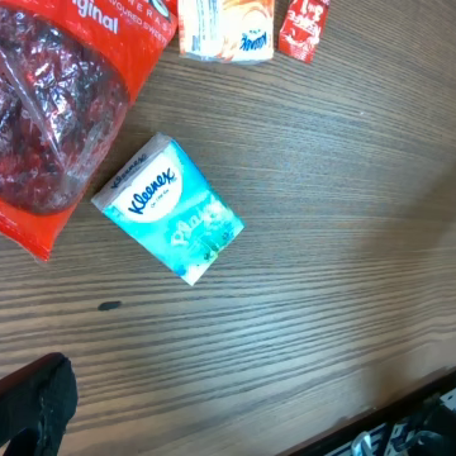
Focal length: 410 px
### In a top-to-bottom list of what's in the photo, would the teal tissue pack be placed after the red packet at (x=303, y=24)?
Yes

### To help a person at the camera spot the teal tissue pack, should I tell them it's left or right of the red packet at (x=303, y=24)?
Left

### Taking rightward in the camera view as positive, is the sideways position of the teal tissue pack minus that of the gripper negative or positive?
Negative

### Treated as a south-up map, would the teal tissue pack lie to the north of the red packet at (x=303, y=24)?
Yes

